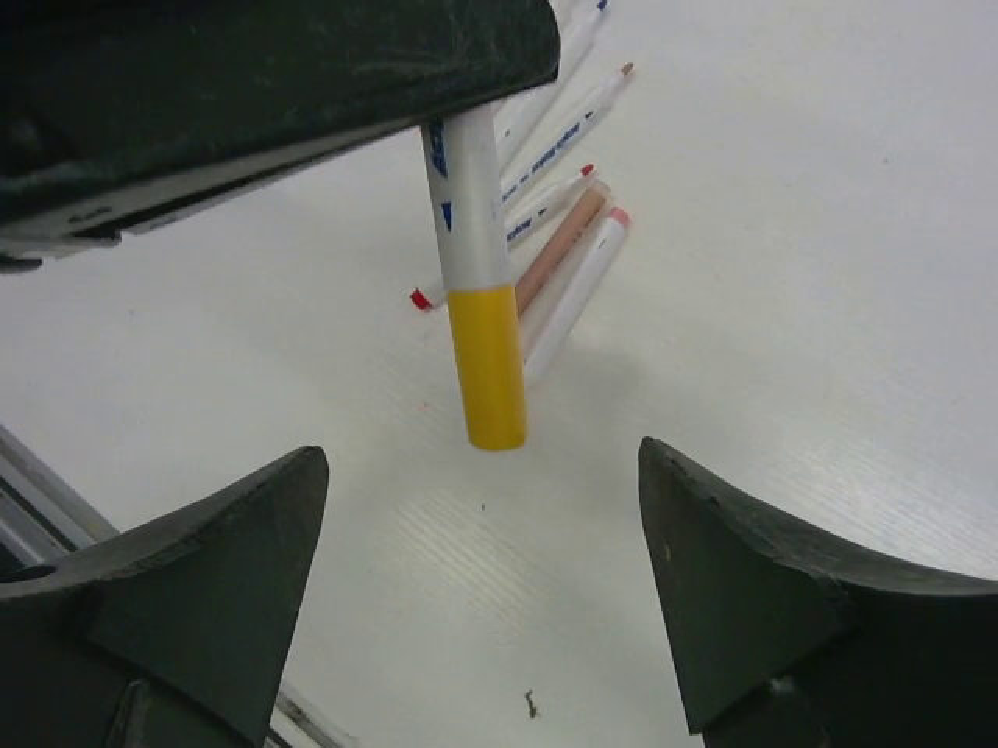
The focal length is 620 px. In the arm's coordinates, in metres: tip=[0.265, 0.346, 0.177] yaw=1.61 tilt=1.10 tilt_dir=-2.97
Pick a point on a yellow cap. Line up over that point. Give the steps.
Yellow cap: at (487, 366)
Spot straight below the gripper: (570, 481)
Offset right in the image ≈ 0.013 m (measured in the arm's xy plane; from this camera angle, the point appears left of the landing spot)
Offset up in the image ≈ 0.012 m
Image right, in the arm's axes = (cos(yaw), sin(yaw)) = (cos(1.61), sin(1.61)) = (-0.039, 0.999)
Image up, in the arm's axes = (-sin(yaw), cos(yaw)) = (-0.999, -0.039)
Move = offset right * image right + offset up * image up = 0.013 * (-0.039, 0.999) + 0.012 * (-0.999, -0.039) = (-0.012, 0.013) m
New position = tip + move = (0.265, 0.346) + (-0.012, 0.013) = (0.253, 0.359) m
Distance to move = sqrt((-0.012)^2 + 0.013^2) = 0.018 m
Lined up before the move (within 0.02 m)? 0.018 < 0.02, so yes
